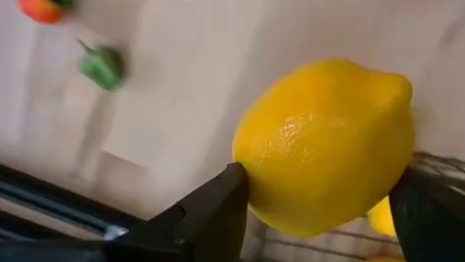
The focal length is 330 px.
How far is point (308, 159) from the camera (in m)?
0.085
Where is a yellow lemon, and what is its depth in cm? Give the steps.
Location: (324, 138)
Edge pixels: (249, 178), (409, 105)
Apparent size = √((409 − 249)² + (178 − 105)²) = 176 px
Actual size ≈ 4.8 cm
Distance from the camera = focal length × actual size ÷ apparent size = 330 × 4.8 ÷ 176 = 9.0 cm
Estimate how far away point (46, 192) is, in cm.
31.9
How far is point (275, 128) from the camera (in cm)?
8.9
